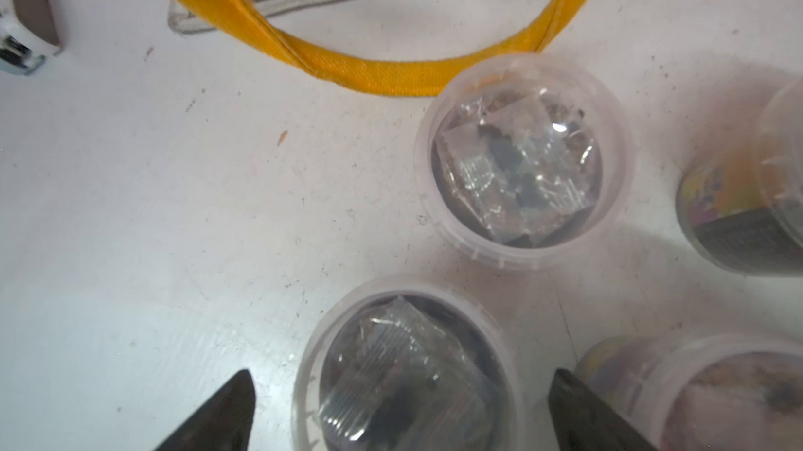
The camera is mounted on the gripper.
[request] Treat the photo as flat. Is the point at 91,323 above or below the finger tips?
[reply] Above
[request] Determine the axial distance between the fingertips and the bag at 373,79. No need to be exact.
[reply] Around 5 inches
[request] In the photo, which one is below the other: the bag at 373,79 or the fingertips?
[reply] The fingertips
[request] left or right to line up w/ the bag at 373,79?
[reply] Left
